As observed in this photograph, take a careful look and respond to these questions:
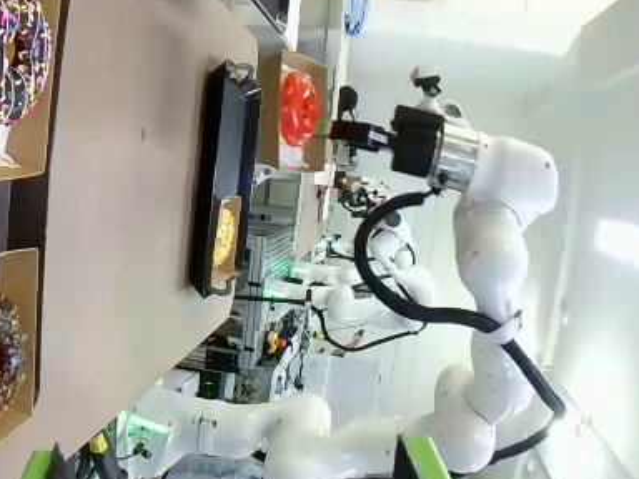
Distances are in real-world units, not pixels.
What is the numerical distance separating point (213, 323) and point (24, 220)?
0.718m

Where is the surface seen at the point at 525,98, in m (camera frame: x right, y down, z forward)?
(1.784, -1.196, 4.892)

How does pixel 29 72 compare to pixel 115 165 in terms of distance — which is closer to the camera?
pixel 29 72

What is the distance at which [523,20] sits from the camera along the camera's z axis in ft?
14.437

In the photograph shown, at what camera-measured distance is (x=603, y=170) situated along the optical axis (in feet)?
12.381

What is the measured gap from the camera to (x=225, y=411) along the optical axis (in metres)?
1.135

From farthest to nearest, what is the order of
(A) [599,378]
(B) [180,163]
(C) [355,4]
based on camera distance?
(C) [355,4] > (A) [599,378] > (B) [180,163]

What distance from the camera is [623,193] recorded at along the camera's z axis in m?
3.444

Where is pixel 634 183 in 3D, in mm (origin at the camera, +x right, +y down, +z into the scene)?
(1920, -342, 3305)

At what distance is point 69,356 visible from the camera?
562 millimetres

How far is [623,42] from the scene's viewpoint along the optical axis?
3435mm

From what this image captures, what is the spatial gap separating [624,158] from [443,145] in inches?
128.09

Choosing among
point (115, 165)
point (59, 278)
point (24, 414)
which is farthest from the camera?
point (115, 165)

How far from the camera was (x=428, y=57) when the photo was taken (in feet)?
15.228

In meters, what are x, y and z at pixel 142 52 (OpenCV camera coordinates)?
(-0.199, -0.218, 0.651)

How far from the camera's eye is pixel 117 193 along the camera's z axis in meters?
0.636

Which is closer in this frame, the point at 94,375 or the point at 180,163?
the point at 94,375

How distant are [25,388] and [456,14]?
4.672 metres

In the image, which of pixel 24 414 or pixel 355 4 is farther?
pixel 355 4

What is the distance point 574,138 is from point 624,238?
1.169 metres

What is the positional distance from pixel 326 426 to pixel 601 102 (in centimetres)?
359.2

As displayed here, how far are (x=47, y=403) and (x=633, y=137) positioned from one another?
3665 mm

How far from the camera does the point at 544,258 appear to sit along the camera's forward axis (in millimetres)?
4663
